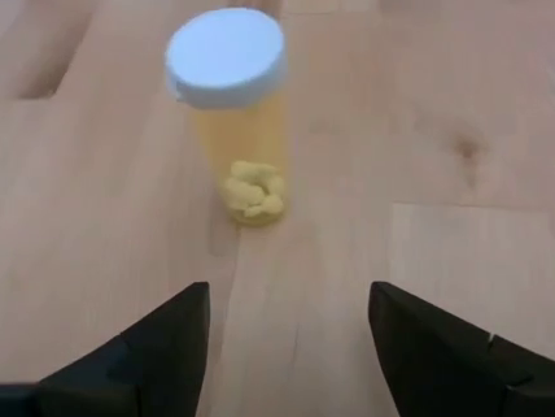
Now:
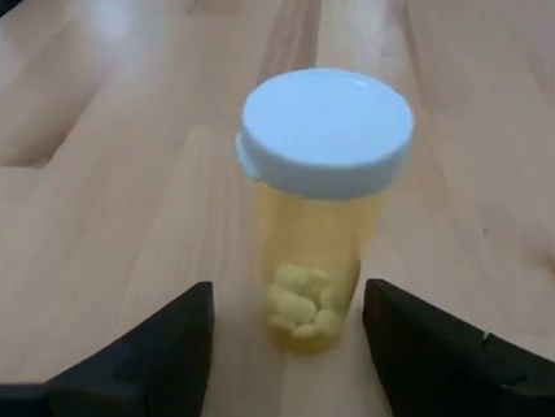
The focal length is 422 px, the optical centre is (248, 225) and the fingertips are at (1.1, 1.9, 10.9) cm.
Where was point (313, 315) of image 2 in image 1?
[262, 198]
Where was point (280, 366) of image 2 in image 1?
[237, 239]
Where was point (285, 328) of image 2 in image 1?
[240, 209]
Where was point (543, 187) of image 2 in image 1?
[474, 83]
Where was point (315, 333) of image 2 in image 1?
[263, 210]
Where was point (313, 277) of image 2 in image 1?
[262, 170]
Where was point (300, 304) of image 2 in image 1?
[251, 191]
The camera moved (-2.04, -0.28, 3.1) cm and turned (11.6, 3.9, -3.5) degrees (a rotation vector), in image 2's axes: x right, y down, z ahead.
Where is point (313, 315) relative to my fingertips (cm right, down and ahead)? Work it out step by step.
Match in image 1: (262, 198)
Lens distortion: small
Corrected for the turn = (262, 198) rotated by (-11.6, -3.9, 3.5) degrees = (232, 284)
Parallax in x = 232 − 313 = -81 px
Pixels from centre = 232 − 248 = -16 px
Depth = (focal length × move right − pixels from centre × move ahead) / parallax = (422 × (-2.04) − (-16) × 3.1) / (-81) = (-860.88 − (-49.6)) / (-81) = -811.28 / (-81) = 10.0 cm
Right of the camera = (x − centre x) × depth / focal length = (313 − 248) × 10.0 / 422 = 1.5 cm
Down from the camera = (y − centre y) × depth / focal length = (315 − 225) × 10.0 / 422 = 2.1 cm
From the fingertips = (right, down, depth) − fingertips = (1.5, 2.1, 10.0) − (1.1, 1.9, 10.9) = (0.4, 0.2, -0.9) cm
Between the fingers? yes
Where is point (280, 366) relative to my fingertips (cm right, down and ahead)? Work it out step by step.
Match in image 1: (237, 239)
Lens distortion: small
Corrected for the turn = (237, 239) rotated by (-11.6, -3.9, 3.5) degrees = (204, 325)
Parallax in x = 204 − 280 = -76 px
Pixels from centre = 204 − 248 = -44 px
Depth = (focal length × move right − pixels from centre × move ahead) / parallax = (422 × (-2.04) − (-44) × 3.1) / (-76) = (-860.88 − (-136.4)) / (-76) = -724.48 / (-76) = 9.5 cm
Right of the camera = (x − centre x) × depth / focal length = (280 − 248) × 9.5 / 422 = 0.7 cm
Down from the camera = (y − centre y) × depth / focal length = (366 − 225) × 9.5 / 422 = 3.2 cm
From the fingertips = (right, down, depth) − fingertips = (0.7, 3.2, 9.5) − (1.1, 1.9, 10.9) = (-0.4, 1.3, -1.4) cm
Between the fingers? yes
